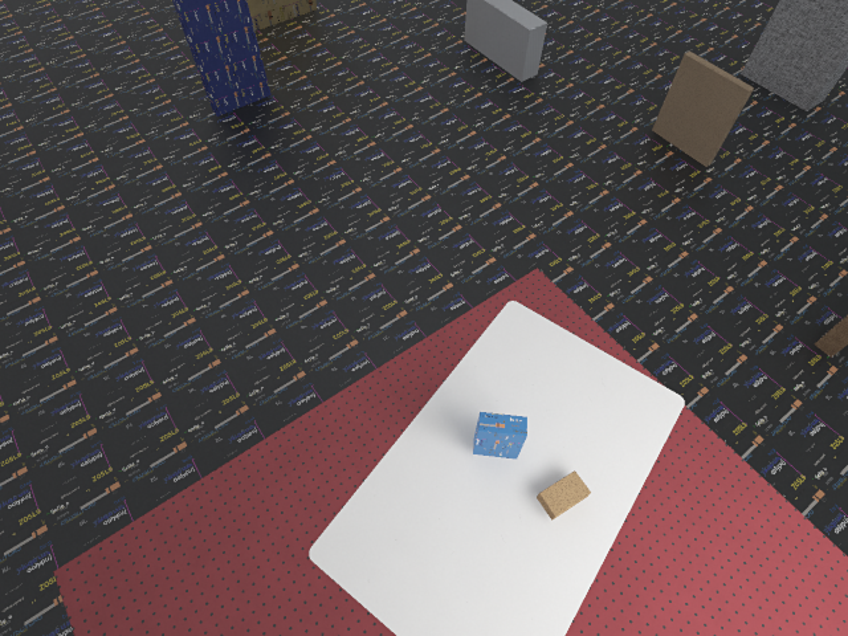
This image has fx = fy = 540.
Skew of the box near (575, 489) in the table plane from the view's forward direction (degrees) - 59°
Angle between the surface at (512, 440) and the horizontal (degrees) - 89°
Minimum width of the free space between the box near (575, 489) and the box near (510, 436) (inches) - 2.8 inches
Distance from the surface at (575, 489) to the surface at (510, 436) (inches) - 5.9 inches
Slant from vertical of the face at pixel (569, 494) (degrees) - 89°
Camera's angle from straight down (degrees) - 33°
